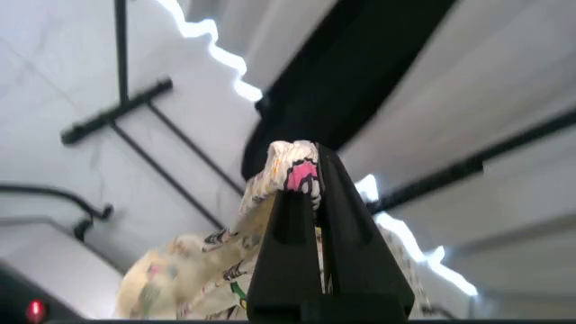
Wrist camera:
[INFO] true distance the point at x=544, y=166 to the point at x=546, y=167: 0.7 cm.
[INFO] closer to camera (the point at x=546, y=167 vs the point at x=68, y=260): The point at x=68, y=260.
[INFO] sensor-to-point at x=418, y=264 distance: 129.7 cm.
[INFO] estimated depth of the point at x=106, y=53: 102.3 cm.
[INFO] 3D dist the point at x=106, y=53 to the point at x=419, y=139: 113.0 cm.
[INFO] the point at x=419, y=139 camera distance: 97.4 cm.
